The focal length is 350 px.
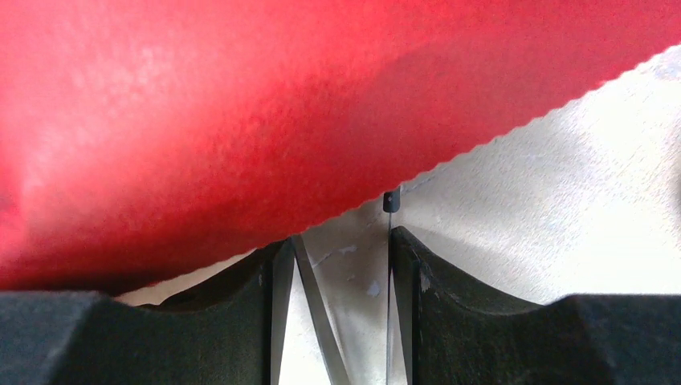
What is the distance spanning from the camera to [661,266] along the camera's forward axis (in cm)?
13.8

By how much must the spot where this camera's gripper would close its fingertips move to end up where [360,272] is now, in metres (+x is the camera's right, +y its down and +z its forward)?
(0.007, 0.018, 0.007)

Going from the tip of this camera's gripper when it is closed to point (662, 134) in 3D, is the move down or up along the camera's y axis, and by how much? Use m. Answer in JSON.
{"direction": "up", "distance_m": 0.040}

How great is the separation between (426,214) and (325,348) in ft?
0.252

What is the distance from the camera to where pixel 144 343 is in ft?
0.147

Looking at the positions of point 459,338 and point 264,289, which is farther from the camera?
point 264,289

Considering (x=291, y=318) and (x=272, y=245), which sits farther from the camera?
(x=291, y=318)

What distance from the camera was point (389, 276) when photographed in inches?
6.06

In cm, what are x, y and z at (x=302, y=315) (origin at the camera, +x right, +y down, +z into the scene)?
(-2.1, 5.5, 16.2)

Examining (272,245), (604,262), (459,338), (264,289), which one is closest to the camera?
(459,338)

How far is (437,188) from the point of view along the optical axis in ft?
0.480

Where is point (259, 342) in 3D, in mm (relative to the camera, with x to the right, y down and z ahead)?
(-22, 37, 89)

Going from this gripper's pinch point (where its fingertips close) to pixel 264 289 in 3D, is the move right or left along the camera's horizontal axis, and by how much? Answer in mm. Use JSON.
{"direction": "left", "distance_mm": 21}

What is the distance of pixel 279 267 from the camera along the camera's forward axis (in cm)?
11.3

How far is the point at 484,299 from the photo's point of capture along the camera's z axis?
72 millimetres

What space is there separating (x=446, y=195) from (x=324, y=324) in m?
0.080

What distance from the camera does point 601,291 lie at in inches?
5.64

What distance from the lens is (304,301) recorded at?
16.0 cm

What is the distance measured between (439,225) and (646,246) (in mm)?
82

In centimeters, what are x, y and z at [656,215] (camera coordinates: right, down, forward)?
(12.3, 0.7, 13.6)

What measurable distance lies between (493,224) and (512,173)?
2.2cm

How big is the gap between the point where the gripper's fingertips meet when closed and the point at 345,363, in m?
0.064

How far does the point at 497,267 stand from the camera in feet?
0.484

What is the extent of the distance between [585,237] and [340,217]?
10.2 cm

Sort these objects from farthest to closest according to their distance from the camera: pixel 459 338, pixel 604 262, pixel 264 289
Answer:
1. pixel 604 262
2. pixel 264 289
3. pixel 459 338

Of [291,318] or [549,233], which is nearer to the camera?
[549,233]

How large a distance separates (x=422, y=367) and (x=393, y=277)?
5.5 cm
